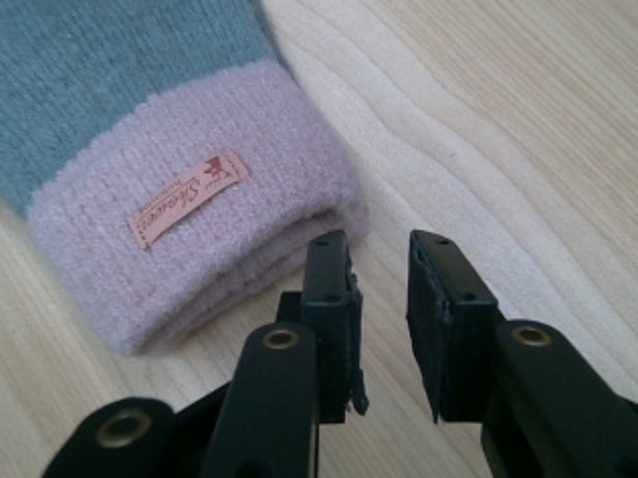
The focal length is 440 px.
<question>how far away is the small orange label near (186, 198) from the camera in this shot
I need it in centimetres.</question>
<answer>12.7cm</answer>
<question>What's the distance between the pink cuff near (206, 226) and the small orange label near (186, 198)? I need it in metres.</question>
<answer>0.010m</answer>
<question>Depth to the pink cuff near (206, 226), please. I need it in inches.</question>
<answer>4.9in</answer>
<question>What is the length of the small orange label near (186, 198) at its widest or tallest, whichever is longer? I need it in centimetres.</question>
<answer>3.7cm</answer>
